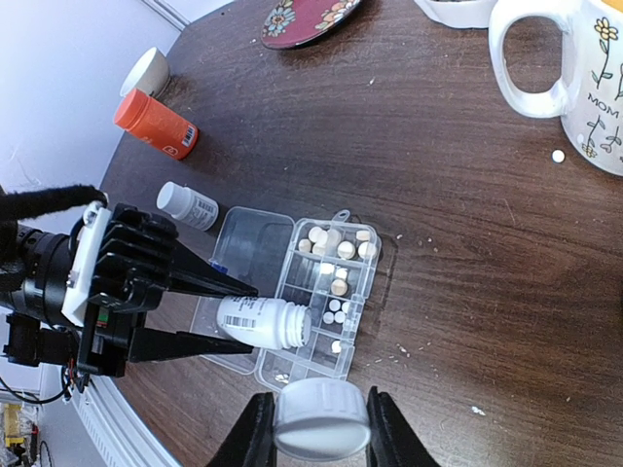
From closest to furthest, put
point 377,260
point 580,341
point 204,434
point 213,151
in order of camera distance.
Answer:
1. point 580,341
2. point 377,260
3. point 204,434
4. point 213,151

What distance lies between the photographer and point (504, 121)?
20.1 cm

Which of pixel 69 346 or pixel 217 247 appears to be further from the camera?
pixel 69 346

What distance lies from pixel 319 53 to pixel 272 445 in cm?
36.4

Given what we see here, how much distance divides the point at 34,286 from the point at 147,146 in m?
0.426

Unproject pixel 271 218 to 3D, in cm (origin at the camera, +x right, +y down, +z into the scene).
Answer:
(-4.0, -1.1, 28.8)

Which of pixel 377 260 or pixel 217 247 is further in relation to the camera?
pixel 217 247

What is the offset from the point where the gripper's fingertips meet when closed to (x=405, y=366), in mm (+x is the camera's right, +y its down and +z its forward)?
(54, 30, 98)

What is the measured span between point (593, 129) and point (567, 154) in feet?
0.137

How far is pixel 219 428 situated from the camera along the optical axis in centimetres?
24.7

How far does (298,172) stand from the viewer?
28.9 cm

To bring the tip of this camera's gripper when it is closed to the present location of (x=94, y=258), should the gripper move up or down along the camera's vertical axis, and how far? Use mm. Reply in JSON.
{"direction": "up", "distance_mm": 44}

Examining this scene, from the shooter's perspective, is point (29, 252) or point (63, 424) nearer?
point (29, 252)

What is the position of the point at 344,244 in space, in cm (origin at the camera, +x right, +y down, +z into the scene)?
(2.0, 1.0, 23.5)

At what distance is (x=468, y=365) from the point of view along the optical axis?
16.9cm

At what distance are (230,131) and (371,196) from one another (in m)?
0.213

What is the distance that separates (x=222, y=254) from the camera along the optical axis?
30.6cm

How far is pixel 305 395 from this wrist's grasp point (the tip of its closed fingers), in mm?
16

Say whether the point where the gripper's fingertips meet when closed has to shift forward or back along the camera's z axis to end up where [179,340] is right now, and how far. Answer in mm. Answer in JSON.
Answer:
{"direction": "forward", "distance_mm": 76}

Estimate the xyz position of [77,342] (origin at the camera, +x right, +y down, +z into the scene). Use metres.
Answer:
(-0.415, 0.195, 0.447)

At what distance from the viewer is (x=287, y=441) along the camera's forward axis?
0.260 feet

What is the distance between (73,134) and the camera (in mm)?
570

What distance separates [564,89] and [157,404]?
17.65 inches

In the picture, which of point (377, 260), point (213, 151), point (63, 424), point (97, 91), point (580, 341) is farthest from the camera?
point (97, 91)

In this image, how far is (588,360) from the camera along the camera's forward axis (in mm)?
131

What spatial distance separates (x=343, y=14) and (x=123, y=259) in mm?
353

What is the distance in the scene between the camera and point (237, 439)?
0.066 meters
